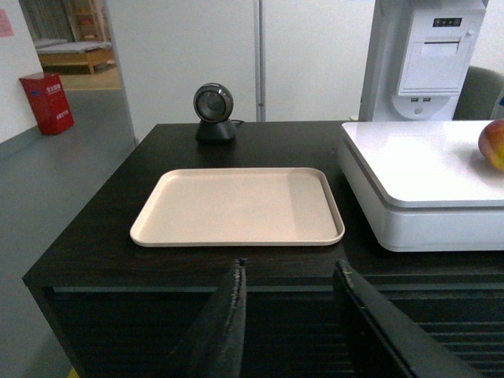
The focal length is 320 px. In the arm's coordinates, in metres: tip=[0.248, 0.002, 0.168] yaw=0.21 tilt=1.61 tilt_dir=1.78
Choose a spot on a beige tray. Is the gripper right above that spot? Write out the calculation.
Beige tray: pixel (235, 206)
Spot straight below the gripper: below the picture
Error right in the picture ≈ -0.047 m
Error up in the picture ≈ 0.367 m
Picture right, in the arm's axes = (cos(yaw), sin(yaw)) = (cos(0.21), sin(0.21)) = (0.978, 0.208)
Picture up, in the arm's axes = (-sin(yaw), cos(yaw)) = (-0.208, 0.978)
Move = error right × picture right + error up × picture up = -0.047 × (0.978, 0.208) + 0.367 × (-0.208, 0.978) = (-0.122, 0.349) m
Target = tip + move = (0.248, 0.002) + (-0.122, 0.349) = (0.126, 0.351) m
Distance to move = √((-0.122)² + 0.349²) = 0.370 m
Lined up (within 0.02 m)? 0.370 ≥ 0.02, so no
